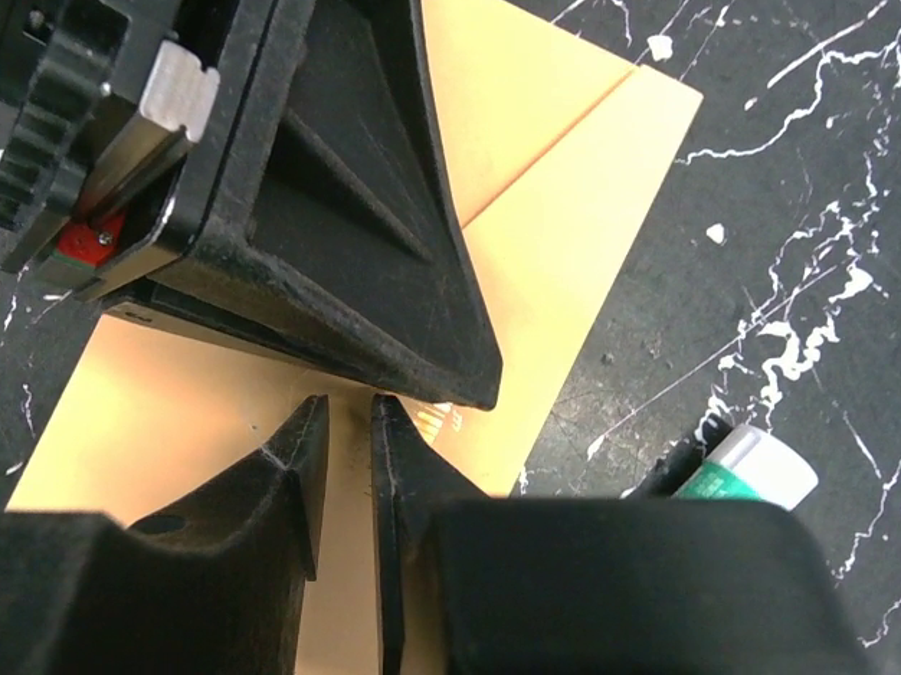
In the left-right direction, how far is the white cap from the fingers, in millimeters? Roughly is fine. right by 92
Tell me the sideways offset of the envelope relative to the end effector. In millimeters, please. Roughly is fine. right by 54
